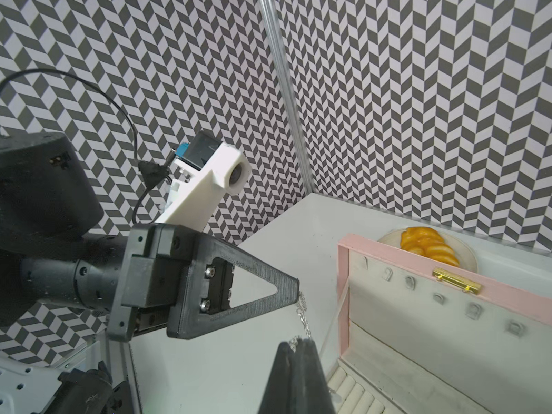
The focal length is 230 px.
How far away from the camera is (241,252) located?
156 millimetres

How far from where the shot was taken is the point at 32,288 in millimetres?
171

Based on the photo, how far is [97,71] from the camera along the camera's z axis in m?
0.49

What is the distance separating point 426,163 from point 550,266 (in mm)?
278

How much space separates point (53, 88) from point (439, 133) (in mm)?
778

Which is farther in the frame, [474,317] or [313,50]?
[313,50]

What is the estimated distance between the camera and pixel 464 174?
0.48 metres

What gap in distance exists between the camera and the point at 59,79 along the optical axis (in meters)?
0.47

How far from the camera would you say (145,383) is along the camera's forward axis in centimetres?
43.9

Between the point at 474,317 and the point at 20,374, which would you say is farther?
the point at 20,374

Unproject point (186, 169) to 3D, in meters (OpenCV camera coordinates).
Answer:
(-0.073, -0.028, 0.191)

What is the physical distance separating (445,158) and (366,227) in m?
0.24

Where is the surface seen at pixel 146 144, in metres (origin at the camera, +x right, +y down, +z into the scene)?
(-0.318, -0.142, 0.577)

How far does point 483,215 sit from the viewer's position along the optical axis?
483mm

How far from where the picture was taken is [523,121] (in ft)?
1.25

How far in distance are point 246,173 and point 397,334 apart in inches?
9.05

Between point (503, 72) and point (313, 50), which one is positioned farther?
point (313, 50)
